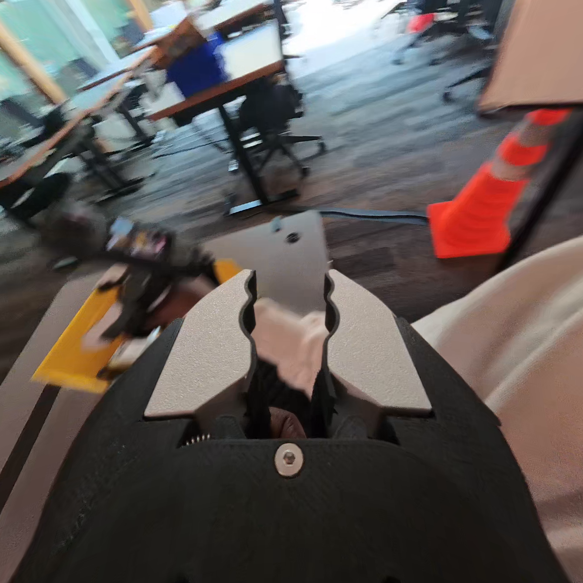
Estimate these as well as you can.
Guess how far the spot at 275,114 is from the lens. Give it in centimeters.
~170.9 centimeters
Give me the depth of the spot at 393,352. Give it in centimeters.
~7.8 centimeters
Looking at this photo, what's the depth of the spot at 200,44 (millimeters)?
~1135 millimeters
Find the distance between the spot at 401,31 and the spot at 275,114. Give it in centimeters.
~286.7 centimeters
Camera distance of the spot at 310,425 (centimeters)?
~29.7 centimeters
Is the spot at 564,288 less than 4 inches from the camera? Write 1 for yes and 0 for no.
0
